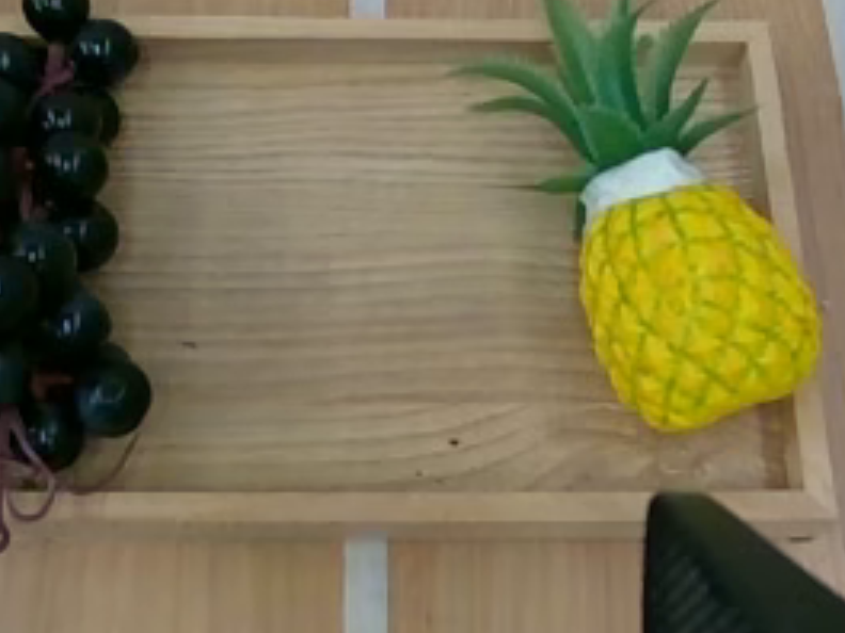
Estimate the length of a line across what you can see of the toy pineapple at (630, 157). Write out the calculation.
Physical span ≈ 12.0 cm
Edge pixels: (577, 10), (723, 413)
Apparent span = √((723 − 577)² + (413 − 10)²) = 429 px
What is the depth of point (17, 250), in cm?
32.2
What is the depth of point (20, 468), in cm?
32.2
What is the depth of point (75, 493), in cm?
33.4
